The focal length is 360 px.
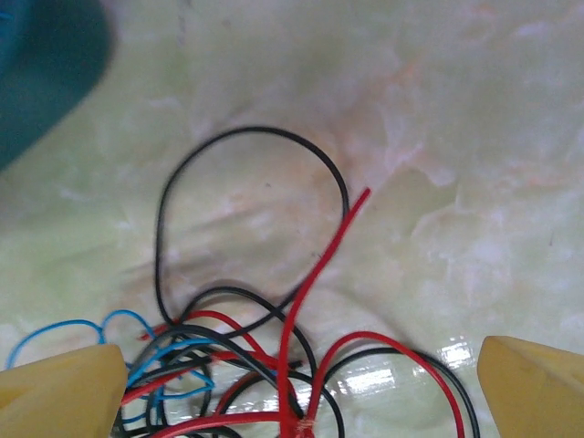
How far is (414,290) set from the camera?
17.6cm

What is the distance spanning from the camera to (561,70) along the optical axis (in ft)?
0.53

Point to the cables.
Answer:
[301,285]

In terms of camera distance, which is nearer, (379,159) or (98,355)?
(98,355)

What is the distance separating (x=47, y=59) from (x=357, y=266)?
0.19m

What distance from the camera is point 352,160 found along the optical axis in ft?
0.57

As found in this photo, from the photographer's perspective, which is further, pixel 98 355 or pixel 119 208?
pixel 119 208

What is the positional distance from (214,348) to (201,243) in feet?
0.17

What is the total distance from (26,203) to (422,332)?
0.22m

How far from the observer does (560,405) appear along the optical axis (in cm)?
6.6

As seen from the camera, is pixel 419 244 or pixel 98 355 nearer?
pixel 98 355

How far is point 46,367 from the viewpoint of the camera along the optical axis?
0.254 ft

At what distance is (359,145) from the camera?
0.17 meters

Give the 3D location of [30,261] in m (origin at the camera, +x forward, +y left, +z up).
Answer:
(0.191, 0.143, -0.023)

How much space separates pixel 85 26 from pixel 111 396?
0.17 meters

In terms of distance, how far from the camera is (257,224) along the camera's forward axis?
17.9 centimetres

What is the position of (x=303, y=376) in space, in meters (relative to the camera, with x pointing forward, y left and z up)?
(0.178, -0.004, -0.079)

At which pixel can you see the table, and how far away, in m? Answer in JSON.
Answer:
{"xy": [439, 110], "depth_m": 0.168}

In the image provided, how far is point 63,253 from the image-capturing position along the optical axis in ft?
0.62
